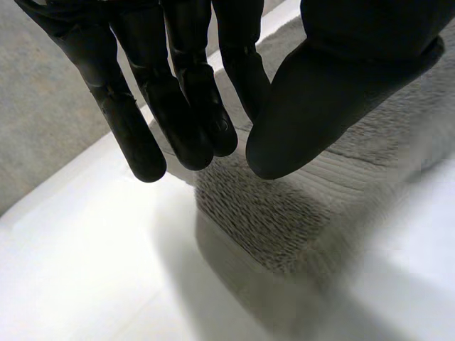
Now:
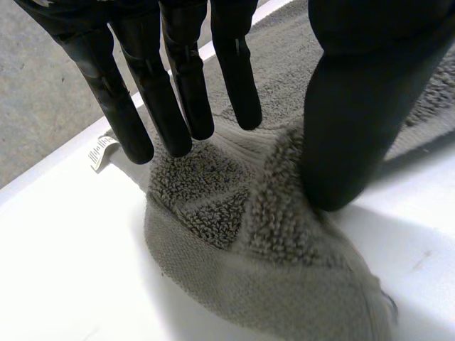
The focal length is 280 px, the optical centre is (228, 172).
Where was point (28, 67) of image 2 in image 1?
[71, 69]
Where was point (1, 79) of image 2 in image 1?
[49, 80]
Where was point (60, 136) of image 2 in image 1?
[98, 130]
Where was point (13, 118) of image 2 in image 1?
[59, 115]
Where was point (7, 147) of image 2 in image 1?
[54, 141]
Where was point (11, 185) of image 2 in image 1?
[58, 174]
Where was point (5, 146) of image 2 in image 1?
[52, 140]
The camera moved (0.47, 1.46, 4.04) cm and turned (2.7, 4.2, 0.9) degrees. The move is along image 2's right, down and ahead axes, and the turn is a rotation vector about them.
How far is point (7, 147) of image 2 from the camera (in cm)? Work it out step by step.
In image 1: (54, 141)
Lens distortion: small
Without the rotation = (54, 141) rotated by (-2.7, -4.2, -0.9) degrees = (25, 156)
Parallax in x = 25 - 7 = 18 px
Pixels from centre = 25 - 228 = -203 px
Depth = (focal length * move right - pixels from centre * move ahead) / parallax = (280 * 0.47 - (-203) * 4.04) / 18 = (131.6 - (-820.12)) / 18 = 951.72 / 18 = 52.9 cm
